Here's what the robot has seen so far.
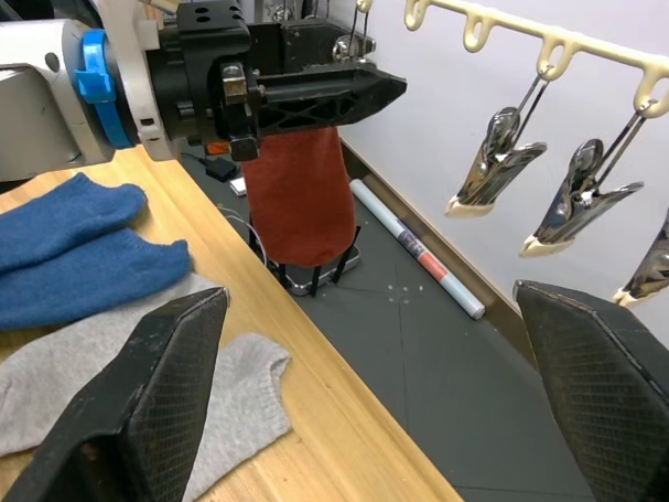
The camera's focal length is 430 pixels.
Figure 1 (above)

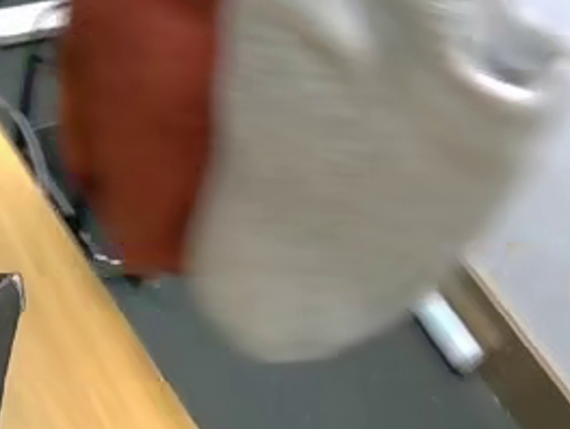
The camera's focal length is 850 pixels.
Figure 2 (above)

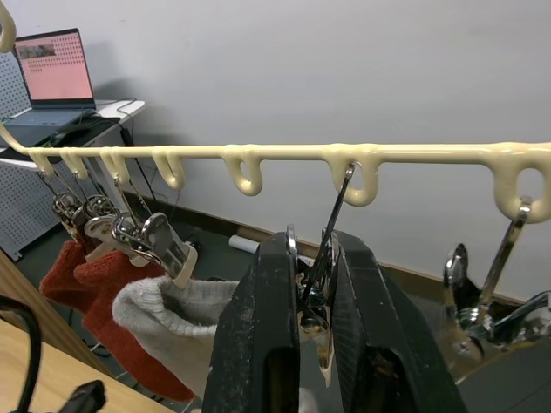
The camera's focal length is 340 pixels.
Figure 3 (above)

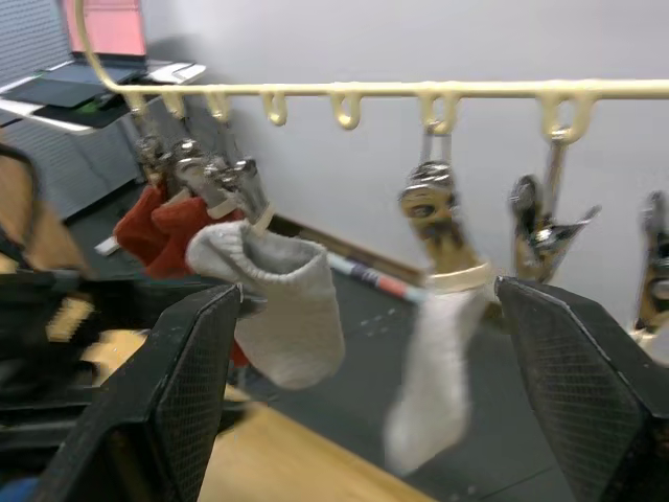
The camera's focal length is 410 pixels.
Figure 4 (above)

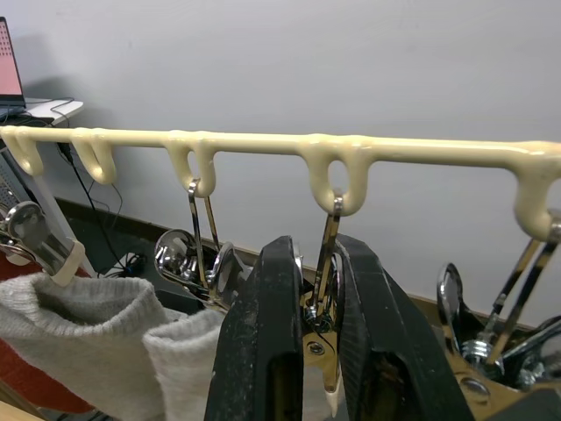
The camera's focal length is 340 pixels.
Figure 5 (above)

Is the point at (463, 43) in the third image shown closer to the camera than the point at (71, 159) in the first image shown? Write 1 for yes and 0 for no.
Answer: 0
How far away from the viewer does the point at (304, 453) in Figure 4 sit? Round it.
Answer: 30 cm
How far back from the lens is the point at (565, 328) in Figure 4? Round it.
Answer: 8 cm
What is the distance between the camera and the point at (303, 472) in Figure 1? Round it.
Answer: 28 cm
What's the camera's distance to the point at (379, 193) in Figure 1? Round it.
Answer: 140 cm
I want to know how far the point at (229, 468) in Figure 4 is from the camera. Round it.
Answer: 30 cm
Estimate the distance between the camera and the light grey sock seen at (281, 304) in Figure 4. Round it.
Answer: 23 cm
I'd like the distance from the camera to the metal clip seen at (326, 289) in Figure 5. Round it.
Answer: 9 cm
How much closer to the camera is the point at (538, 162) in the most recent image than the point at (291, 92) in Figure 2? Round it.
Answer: 14 cm
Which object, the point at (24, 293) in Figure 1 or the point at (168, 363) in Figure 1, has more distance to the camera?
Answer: the point at (24, 293) in Figure 1
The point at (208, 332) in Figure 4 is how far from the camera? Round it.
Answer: 8 cm
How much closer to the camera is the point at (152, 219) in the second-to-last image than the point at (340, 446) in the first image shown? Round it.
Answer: 4 cm
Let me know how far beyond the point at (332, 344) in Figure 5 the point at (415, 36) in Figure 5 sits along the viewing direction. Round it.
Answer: 55 cm
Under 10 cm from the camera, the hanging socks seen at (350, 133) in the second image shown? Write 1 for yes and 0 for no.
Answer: 0
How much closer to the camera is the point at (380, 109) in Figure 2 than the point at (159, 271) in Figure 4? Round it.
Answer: 5 cm
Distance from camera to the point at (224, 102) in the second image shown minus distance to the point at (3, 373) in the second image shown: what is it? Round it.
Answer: 13 cm
